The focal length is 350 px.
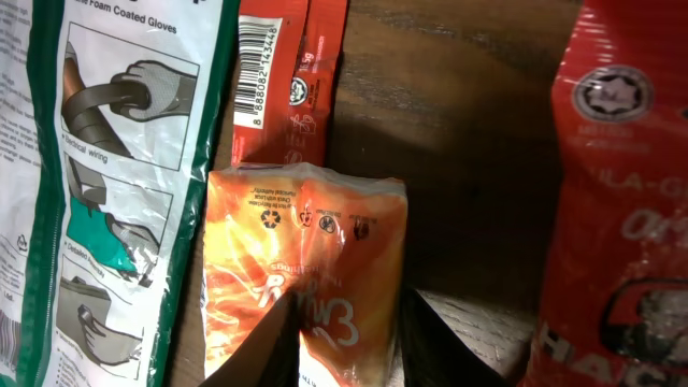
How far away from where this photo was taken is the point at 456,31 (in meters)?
0.09

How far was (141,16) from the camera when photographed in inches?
4.46

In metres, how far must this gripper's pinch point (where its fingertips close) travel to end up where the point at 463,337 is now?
0.04

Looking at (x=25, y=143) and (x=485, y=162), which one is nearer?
(x=485, y=162)

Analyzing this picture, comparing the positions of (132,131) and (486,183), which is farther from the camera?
(132,131)

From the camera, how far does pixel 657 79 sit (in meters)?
0.05

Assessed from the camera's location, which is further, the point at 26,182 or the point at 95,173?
the point at 26,182

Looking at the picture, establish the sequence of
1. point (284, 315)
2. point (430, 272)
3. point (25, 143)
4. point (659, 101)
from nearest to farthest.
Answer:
1. point (659, 101)
2. point (284, 315)
3. point (430, 272)
4. point (25, 143)

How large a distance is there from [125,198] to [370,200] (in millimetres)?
98

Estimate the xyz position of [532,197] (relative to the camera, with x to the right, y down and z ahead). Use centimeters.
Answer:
(4.9, 0.1, 8.8)

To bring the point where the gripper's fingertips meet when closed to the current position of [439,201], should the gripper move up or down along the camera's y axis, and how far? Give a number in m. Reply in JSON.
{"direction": "up", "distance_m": 0.032}

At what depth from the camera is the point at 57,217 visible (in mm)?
150

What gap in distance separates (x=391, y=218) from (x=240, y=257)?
0.04 meters

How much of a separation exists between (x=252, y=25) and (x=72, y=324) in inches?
5.92

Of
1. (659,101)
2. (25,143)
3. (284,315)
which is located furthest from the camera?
(25,143)

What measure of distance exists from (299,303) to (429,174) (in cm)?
4.9

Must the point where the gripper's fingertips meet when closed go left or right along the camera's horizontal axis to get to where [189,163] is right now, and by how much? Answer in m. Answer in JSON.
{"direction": "left", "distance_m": 0.053}

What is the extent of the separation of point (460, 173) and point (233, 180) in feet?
0.19

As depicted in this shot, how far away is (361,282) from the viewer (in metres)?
0.08

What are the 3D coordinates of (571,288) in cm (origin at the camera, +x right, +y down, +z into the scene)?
(4.1, 1.7, 6.1)

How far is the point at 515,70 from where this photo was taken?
0.09 m

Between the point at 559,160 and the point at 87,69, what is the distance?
0.15m

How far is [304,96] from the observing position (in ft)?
0.33

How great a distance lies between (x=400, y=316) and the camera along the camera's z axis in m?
0.09

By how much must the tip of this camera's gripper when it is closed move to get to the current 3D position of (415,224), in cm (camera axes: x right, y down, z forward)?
(2.2, -2.5, 0.6)

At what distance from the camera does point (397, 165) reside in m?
0.10

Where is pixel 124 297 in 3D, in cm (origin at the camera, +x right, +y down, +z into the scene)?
(-8.6, 4.2, 13.7)
